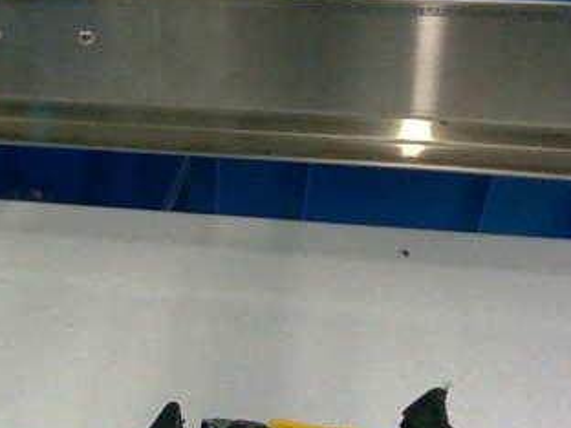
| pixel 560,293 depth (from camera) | 47.5 centimetres. |
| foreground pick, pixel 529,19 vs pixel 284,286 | Pixel 529,19. |
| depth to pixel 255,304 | 46.3 centimetres. |
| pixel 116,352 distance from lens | 43.2 centimetres. |
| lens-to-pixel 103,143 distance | 45.3 centimetres. |
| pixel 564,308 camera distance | 46.6 centimetres. |
